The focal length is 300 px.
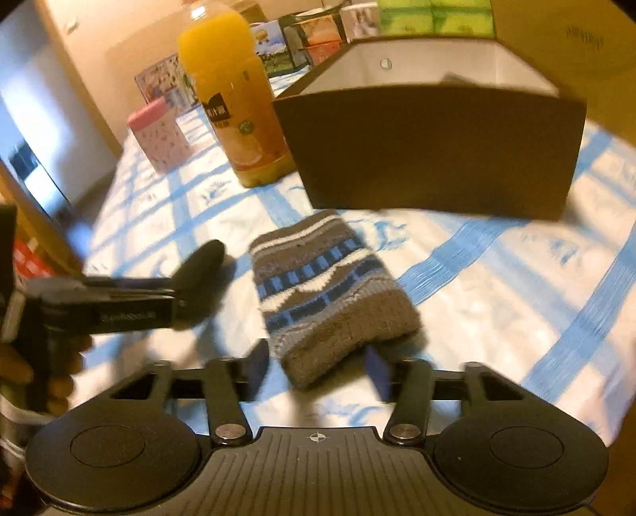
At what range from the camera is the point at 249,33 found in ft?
0.80

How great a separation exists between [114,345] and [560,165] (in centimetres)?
43.4

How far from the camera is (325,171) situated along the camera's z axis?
0.25 metres

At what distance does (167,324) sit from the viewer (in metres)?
0.16

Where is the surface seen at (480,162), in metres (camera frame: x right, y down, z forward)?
(0.122, -0.083, 0.188)

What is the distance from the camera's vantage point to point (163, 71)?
0.71 meters

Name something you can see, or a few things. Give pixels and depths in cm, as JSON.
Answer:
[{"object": "brown box", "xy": [433, 151], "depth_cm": 19.7}, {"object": "knit sock", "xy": [330, 294], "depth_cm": 18.5}]

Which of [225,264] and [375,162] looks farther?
[225,264]

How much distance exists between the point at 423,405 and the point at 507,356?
120 mm

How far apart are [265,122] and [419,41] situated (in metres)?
0.31

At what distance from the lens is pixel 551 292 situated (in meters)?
0.16

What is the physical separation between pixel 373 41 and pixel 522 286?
0.45m

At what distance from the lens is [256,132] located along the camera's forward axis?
307 millimetres

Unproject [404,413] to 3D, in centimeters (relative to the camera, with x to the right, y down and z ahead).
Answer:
(2.3, 3.7, 7.0)

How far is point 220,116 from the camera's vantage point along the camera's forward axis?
28.8 centimetres

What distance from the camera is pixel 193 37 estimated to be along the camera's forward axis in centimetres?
22.0

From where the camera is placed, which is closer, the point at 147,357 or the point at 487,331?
the point at 487,331

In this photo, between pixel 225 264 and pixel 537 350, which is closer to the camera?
pixel 537 350
